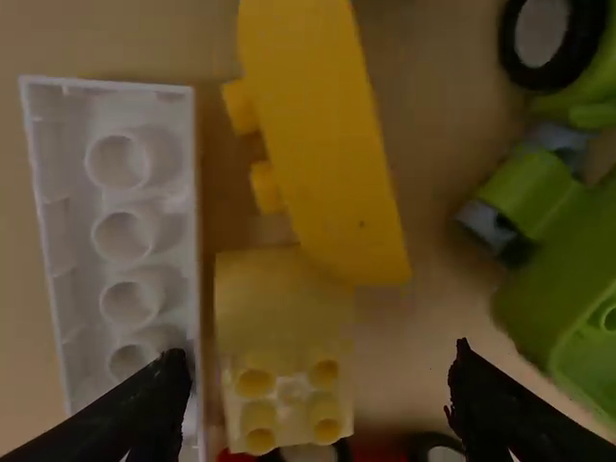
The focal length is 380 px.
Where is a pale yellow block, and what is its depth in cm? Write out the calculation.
Pixel: (283, 310)
Edge pixels: (220, 355), (351, 343)
Size in the image = sqrt((351 - 220)**2 + (355 - 343)**2) = 132 px
Actual size ~ 3.1 cm
Distance from the camera = focal length * actual size / size in the image = 380 * 3.1 / 132 = 8.9 cm
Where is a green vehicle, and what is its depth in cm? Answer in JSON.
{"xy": [546, 223], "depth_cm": 9.4}
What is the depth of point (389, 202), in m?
0.074
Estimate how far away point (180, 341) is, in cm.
10.1
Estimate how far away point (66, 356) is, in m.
0.095
